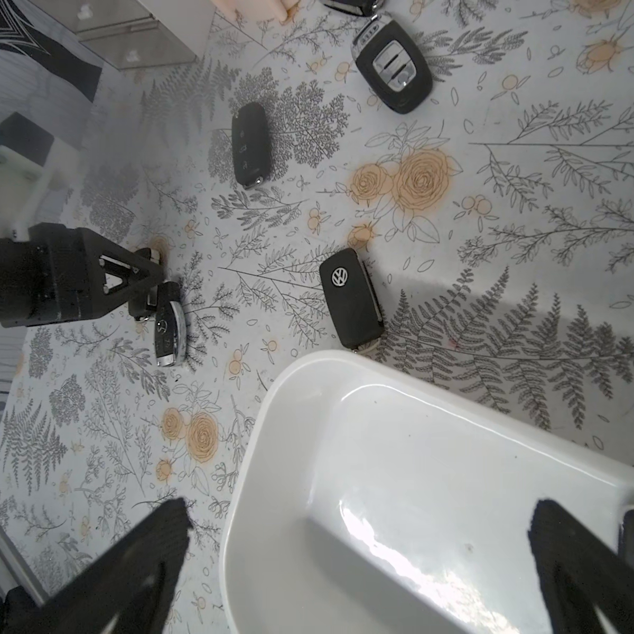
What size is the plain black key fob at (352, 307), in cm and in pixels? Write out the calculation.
Real size ≈ 6.4 cm
Edge pixels: (335, 253), (365, 344)
Size in pixels = √((365 - 335)² + (344 - 253)²) = 96 px
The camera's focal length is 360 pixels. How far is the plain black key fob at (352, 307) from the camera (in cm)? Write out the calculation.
Distance from the camera = focal length × real size / size in pixels = 360 × 6.4 / 96 = 24.0 cm
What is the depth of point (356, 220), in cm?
26.7
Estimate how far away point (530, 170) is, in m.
0.22
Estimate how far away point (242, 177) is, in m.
0.31
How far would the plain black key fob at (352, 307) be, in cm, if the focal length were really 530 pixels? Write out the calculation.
Distance from the camera = focal length × real size / size in pixels = 530 × 6.4 / 96 = 35.3 cm
